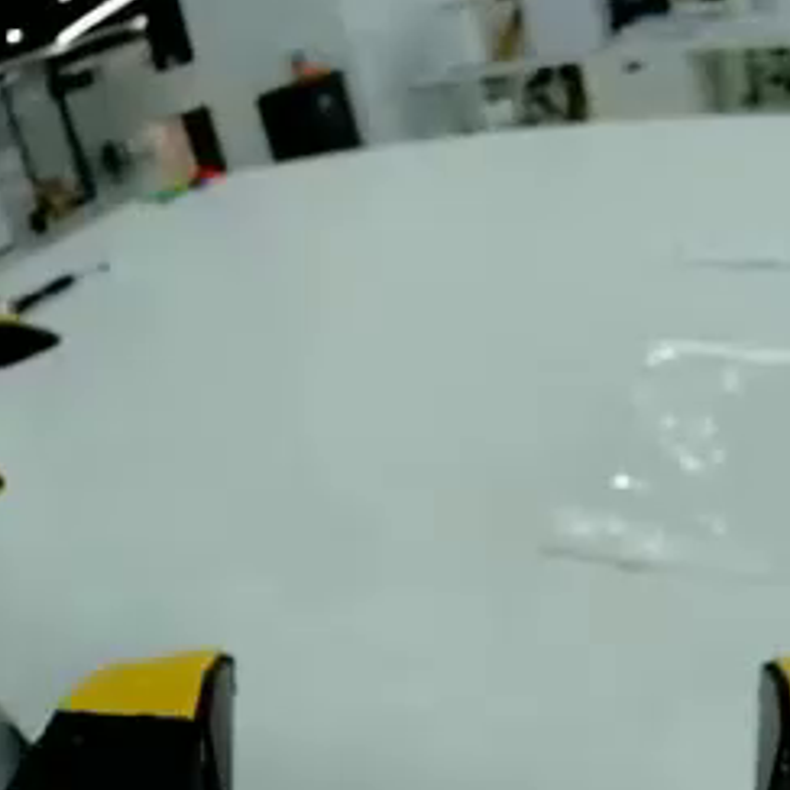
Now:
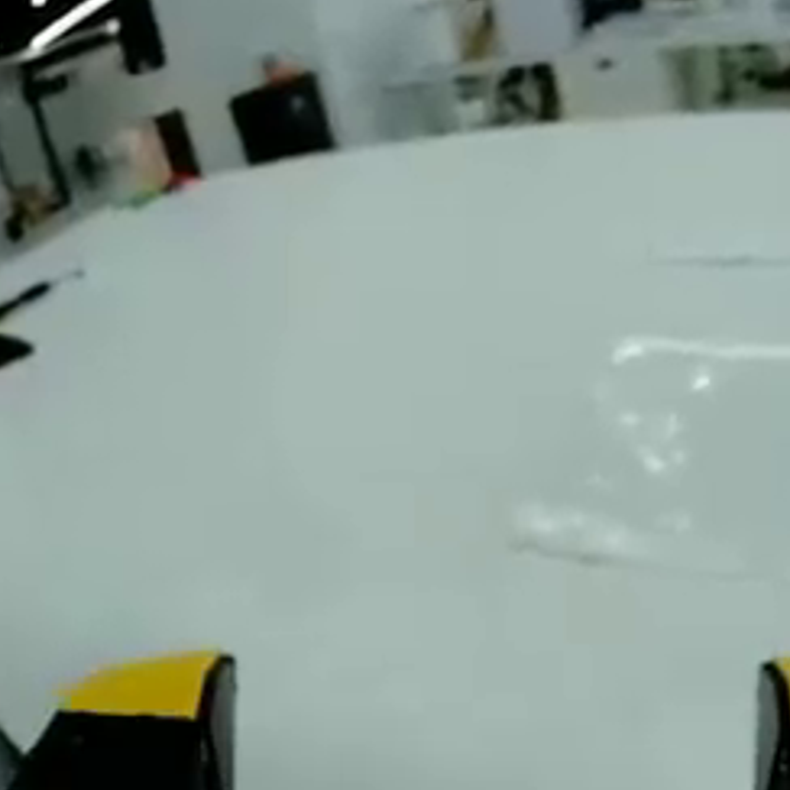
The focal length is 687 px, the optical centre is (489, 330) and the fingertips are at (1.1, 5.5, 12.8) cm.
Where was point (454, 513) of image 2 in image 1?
[482, 514]
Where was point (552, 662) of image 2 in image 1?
[578, 667]
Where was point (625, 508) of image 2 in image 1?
[653, 511]
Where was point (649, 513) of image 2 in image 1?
[678, 515]
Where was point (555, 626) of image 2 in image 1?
[582, 631]
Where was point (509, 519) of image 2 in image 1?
[544, 524]
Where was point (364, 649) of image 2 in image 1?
[385, 649]
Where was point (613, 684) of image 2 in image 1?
[639, 690]
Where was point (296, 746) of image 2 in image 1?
[299, 746]
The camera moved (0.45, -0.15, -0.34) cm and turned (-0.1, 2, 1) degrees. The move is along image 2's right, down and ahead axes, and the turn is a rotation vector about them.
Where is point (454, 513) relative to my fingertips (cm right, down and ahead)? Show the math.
Same point in image 1: (482, 514)
Lens distortion: small
With the camera's turn undone = (482, 514) rotated by (0.1, -2, -1) degrees = (461, 513)
Disparity in x = 461 - 454 = 7 px, too small to triangulate
Estimated depth ≈ 36.9 cm
Right of the camera ≈ -1.9 cm
Down from the camera ≈ 10.1 cm
Offset = (right, down, depth) - fingertips = (-1.9, 10.1, 36.9) - (1.1, 5.5, 12.8) = (-3.0, 4.6, 24.1) cm
Would the fingertips close on that exact spot? no
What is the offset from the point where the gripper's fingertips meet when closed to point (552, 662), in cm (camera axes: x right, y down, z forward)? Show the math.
Same point in image 1: (578, 667)
Lens distortion: too large to triangulate
Estimated depth ≈ 27.0 cm
Right of the camera ≈ 2.7 cm
Down from the camera ≈ 14.3 cm
Offset = (right, down, depth) - fingertips = (2.7, 14.3, 27.0) - (1.1, 5.5, 12.8) = (1.6, 8.8, 14.2) cm
Would the fingertips close on that exact spot? no
